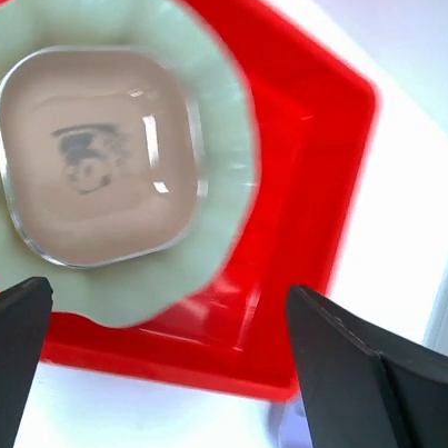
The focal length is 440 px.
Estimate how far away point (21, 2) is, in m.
0.251
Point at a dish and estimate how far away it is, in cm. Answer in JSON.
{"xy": [96, 126], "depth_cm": 30.9}
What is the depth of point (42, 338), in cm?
14.5
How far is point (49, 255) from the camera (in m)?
0.284
